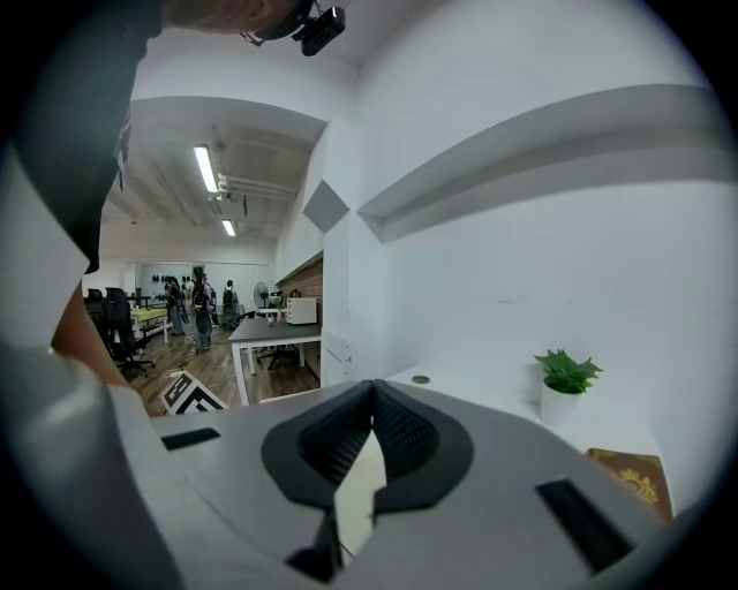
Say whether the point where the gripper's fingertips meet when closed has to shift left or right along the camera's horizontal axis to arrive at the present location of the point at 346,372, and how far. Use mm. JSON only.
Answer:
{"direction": "left", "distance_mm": 120}

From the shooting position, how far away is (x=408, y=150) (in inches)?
20.69

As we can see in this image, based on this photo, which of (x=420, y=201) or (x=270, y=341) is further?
(x=270, y=341)

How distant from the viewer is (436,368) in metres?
0.633

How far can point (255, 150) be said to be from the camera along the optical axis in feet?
6.062

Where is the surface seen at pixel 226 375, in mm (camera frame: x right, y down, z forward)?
(-2161, 1190, 1994)

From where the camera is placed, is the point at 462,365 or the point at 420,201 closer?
the point at 462,365

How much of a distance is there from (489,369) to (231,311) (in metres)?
6.045

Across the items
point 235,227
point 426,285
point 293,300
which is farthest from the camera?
point 235,227

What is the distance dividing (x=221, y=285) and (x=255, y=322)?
13.315ft

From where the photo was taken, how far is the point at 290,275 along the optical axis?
2883 millimetres

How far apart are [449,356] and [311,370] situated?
7.198 ft

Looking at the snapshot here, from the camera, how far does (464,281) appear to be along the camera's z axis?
1.816 ft

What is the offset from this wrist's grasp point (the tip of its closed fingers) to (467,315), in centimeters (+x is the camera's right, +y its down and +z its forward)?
(32.7, 1.5, 43.5)

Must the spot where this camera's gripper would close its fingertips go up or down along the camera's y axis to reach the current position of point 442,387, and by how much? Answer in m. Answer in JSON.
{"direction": "down", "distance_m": 0.260}

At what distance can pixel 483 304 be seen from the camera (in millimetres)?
496

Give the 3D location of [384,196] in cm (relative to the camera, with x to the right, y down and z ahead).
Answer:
(5.2, -42.9, 69.7)

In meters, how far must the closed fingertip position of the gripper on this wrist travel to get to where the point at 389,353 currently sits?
0.808

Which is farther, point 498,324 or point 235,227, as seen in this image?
point 235,227

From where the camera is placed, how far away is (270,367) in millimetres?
2355

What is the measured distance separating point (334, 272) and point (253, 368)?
2364 mm

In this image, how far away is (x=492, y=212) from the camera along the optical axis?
45.7 cm

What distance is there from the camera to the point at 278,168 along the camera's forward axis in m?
2.357

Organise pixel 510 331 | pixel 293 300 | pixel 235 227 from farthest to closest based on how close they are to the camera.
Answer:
pixel 235 227
pixel 293 300
pixel 510 331

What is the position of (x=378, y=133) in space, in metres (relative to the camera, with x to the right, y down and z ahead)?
(0.031, -0.797, 0.672)

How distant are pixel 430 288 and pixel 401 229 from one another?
329mm

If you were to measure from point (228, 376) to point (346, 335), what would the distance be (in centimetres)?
248.4
